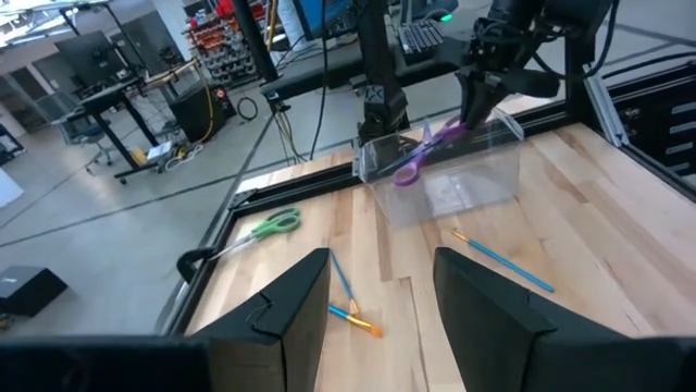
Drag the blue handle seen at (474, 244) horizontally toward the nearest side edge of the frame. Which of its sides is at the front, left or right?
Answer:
right
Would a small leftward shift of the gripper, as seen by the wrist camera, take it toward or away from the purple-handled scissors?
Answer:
away from
